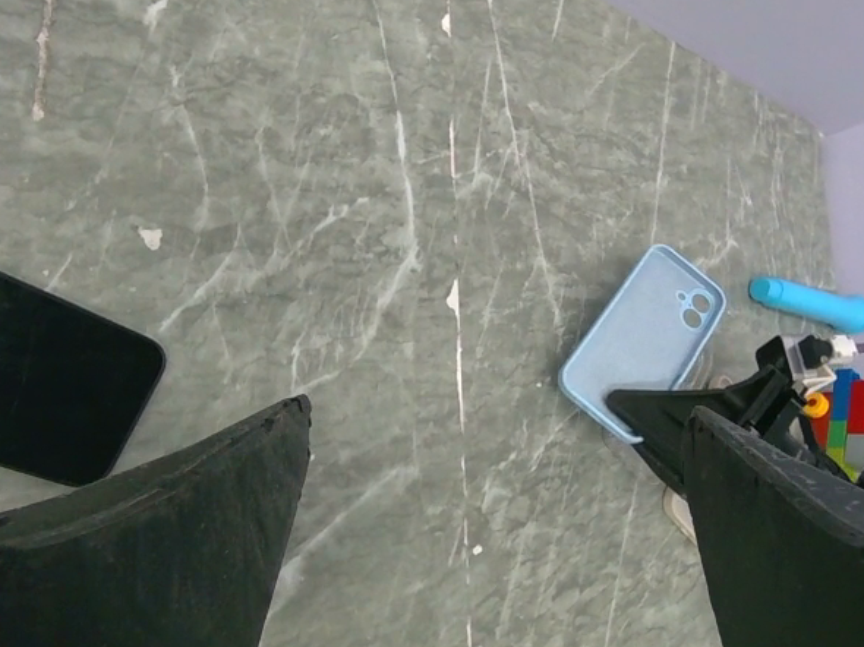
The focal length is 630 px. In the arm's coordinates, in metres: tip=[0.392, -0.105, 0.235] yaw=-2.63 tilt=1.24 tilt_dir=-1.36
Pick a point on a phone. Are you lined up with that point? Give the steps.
Phone: pixel (28, 375)
Where the gripper would land if lowered vertically: (219, 454)
Offset right in the picture ~ -0.081 m
Offset up in the picture ~ 0.028 m
Picture right, in the arm's axes = (cos(yaw), sin(yaw)) = (cos(-2.63), sin(-2.63)) = (-0.872, -0.490)
Picture up, in the arm's axes = (-sin(yaw), cos(yaw)) = (0.490, -0.872)
Move = offset right * picture right + offset up * picture up = -0.081 * (-0.872, -0.490) + 0.028 * (0.490, -0.872) = (0.084, 0.015) m
New position = tip + move = (0.392, -0.105) + (0.084, 0.015) = (0.476, -0.090) m
Length of the move = sqrt(0.084**2 + 0.015**2) = 0.085 m
Lined up (within 0.02 m)? 0.085 >= 0.02, so no
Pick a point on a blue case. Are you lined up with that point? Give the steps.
Blue case: pixel (640, 346)
Where the gripper would land if lowered vertically: (219, 454)
Offset right in the picture ~ 0.291 m
Offset up in the picture ~ 0.098 m
Picture right, in the arm's axes = (cos(yaw), sin(yaw)) = (cos(-2.63), sin(-2.63)) = (-0.872, -0.490)
Picture up, in the arm's axes = (-sin(yaw), cos(yaw)) = (0.490, -0.872)
Move = offset right * picture right + offset up * picture up = 0.291 * (-0.872, -0.490) + 0.098 * (0.490, -0.872) = (-0.206, -0.228) m
New position = tip + move = (0.392, -0.105) + (-0.206, -0.228) = (0.186, -0.333) m
Length of the move = sqrt((-0.206)**2 + (-0.228)**2) = 0.307 m
Lined up (within 0.02 m)? 0.307 >= 0.02, so no
